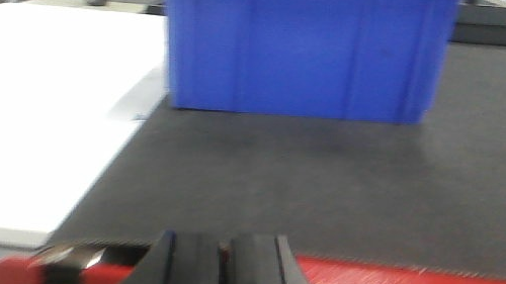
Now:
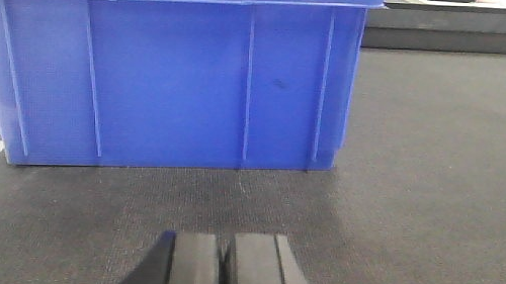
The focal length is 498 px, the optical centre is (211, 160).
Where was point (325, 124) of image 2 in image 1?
[417, 88]
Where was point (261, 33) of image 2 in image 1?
[372, 14]
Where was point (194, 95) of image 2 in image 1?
[316, 59]
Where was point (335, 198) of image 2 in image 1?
[422, 142]
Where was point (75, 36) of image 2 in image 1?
[235, 12]
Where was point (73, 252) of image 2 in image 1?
[234, 155]
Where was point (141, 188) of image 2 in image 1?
[272, 125]
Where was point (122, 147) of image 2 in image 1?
[257, 97]
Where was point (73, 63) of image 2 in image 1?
[231, 32]
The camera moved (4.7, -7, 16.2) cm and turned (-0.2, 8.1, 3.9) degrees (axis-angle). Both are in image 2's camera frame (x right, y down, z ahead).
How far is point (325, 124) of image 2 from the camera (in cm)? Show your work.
Same point in image 1: (417, 88)
Lens distortion: small
With the camera's turn undone = (417, 88) rotated by (0.2, -8.1, -3.9) degrees = (334, 79)
Disparity in y = 79 - 124 = -45 px
Pixels from centre = 79 - 160 = -81 px
Depth = (focal length * move down - pixels from centre * move ahead) / disparity = (498 * (-7) - (-81) * 16.2) / (-45) = (-3486 - (-1312.2)) / (-45) = -2173.8 / (-45) = 48.3 cm
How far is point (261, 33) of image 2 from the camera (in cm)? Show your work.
Same point in image 1: (372, 14)
Lens distortion: small
With the camera's turn undone = (372, 14) rotated by (0.2, -8.1, -3.9) degrees = (287, 9)
Disparity in x = 287 - 261 = 26 px
Pixels from centre = 287 - 211 = 76 px
Depth = (focal length * move right - pixels from centre * move ahead) / disparity = (498 * 4.7 - 76 * 16.2) / 26 = (2340.6 - 1231.2) / 26 = 1109.4 / 26 = 42.7 cm
